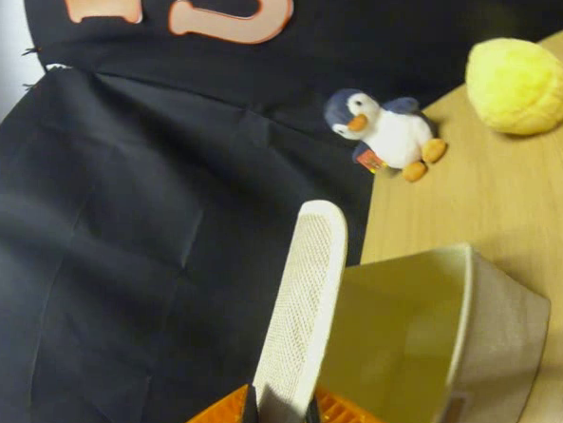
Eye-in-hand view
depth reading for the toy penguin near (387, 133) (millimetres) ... 487
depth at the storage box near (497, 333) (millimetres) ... 160
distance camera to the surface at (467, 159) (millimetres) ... 421
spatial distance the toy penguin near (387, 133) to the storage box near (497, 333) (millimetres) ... 408
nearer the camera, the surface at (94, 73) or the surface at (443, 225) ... surface at (443, 225)
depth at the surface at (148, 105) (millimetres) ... 890
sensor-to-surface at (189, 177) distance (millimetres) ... 875
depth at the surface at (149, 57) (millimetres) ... 766
